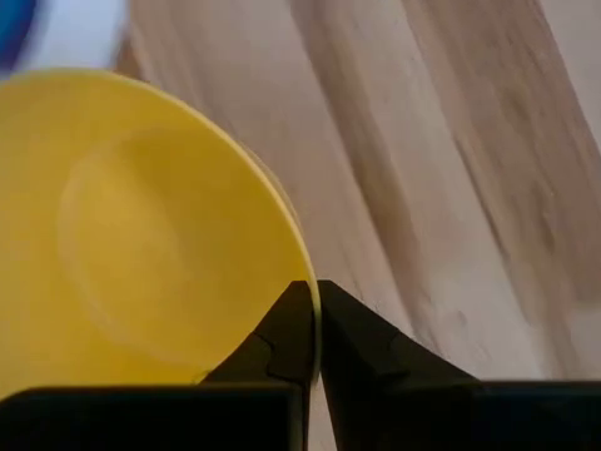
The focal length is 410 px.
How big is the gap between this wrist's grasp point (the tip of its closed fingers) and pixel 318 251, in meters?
0.09

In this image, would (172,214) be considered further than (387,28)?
No

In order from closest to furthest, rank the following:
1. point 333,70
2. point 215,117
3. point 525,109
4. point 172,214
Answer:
point 172,214 < point 525,109 < point 333,70 < point 215,117

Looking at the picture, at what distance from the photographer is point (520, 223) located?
166 millimetres

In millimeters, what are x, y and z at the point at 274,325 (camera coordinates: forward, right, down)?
(77, -5, 19)

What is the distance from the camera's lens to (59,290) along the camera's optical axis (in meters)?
0.13

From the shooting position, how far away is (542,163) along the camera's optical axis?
0.528 ft

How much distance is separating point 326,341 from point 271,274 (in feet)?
0.12

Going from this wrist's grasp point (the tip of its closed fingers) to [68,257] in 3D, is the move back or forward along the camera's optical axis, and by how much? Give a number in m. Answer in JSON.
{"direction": "forward", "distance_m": 0.019}

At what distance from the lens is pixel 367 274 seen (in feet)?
0.62

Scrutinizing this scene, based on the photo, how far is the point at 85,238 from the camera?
0.417ft

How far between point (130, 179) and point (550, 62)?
0.16 meters

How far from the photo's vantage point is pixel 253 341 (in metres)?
0.07

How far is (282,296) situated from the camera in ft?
0.31

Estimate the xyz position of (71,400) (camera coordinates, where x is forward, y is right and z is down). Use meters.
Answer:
(0.033, -0.019, 0.015)

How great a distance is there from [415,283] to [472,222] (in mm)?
36

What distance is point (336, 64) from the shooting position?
184 mm

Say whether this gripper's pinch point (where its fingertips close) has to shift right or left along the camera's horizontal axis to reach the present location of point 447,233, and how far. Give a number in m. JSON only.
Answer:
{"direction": "right", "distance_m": 0.056}

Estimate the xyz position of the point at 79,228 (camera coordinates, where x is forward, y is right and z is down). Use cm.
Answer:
(12.6, -7.0, 0.1)

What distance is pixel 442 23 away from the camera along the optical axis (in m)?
0.17

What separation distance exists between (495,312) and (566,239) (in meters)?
0.04

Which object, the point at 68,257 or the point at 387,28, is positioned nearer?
the point at 68,257

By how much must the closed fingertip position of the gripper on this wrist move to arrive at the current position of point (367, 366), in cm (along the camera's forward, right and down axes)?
(-4.6, 0.5, 0.3)

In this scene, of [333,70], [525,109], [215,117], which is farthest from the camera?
[215,117]

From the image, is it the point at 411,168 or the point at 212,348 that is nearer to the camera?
the point at 212,348

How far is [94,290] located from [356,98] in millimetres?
132

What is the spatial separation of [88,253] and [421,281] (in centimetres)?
13.3
